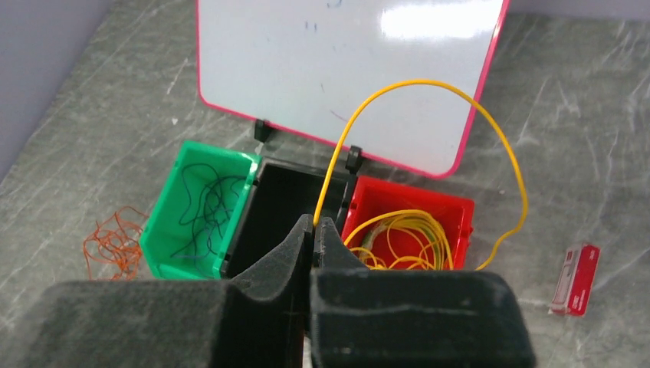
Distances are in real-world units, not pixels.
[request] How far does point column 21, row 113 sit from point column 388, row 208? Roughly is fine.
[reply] About 74 centimeters
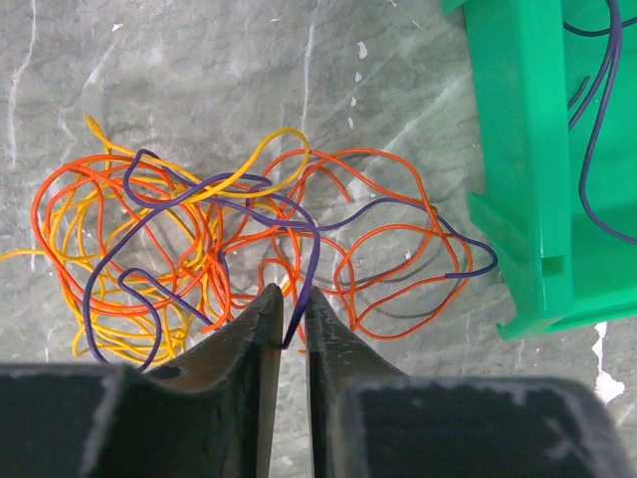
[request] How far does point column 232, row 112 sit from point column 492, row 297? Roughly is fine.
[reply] About 16 centimeters
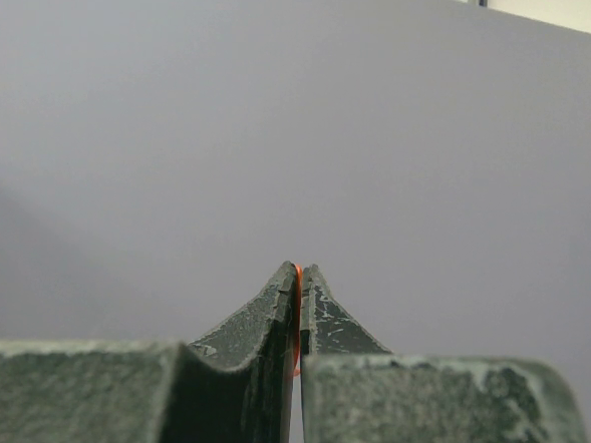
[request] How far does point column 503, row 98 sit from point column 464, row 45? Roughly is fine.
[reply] About 12 centimeters
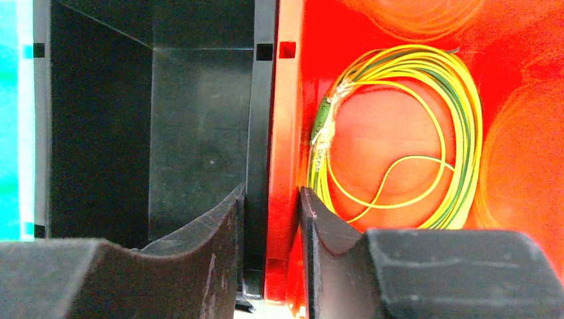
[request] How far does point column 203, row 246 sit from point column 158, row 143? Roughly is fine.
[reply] About 16 centimeters
